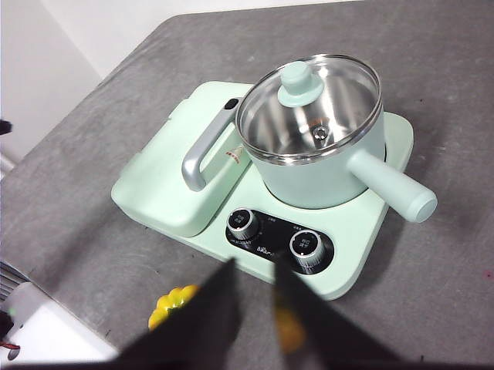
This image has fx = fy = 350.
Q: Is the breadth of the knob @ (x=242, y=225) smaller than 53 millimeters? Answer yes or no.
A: Yes
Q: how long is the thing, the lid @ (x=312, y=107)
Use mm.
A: Around 153 millimeters
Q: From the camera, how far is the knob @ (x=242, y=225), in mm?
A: Around 393 millimeters
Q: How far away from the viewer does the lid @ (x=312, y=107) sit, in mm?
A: Around 350 millimeters
